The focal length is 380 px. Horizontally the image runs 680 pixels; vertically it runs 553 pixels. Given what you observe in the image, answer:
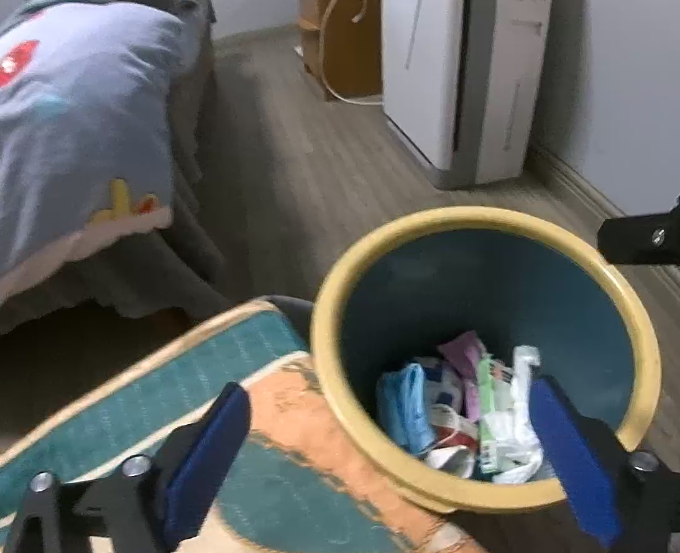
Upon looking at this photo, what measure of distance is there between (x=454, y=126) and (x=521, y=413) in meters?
0.575

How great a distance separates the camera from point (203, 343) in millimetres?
292

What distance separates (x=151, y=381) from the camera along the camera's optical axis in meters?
0.272

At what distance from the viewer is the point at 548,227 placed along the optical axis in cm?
30.7

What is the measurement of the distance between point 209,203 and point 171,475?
86.7cm

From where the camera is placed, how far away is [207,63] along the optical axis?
52.85 inches

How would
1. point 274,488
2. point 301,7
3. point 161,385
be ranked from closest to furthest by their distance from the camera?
point 274,488 < point 161,385 < point 301,7

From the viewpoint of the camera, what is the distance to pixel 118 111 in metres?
0.283

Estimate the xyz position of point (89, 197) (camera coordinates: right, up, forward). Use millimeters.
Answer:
(-238, 73, 298)

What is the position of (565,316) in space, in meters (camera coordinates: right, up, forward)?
(0.216, -0.039, 0.323)

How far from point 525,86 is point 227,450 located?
830mm

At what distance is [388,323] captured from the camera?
14.25 inches

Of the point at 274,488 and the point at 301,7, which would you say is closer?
the point at 274,488

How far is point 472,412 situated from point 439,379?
0.059 meters

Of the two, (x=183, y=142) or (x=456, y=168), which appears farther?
(x=456, y=168)

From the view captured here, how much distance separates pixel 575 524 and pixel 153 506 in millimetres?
490

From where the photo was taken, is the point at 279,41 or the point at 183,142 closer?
the point at 183,142

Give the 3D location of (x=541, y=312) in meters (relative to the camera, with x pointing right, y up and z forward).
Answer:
(0.205, -0.037, 0.353)

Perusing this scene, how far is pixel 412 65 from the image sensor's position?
0.747 metres

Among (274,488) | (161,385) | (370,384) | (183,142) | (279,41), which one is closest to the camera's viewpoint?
(274,488)

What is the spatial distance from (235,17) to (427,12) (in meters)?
2.314

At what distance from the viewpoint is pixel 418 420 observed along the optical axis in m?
0.321

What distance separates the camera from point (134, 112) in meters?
0.293
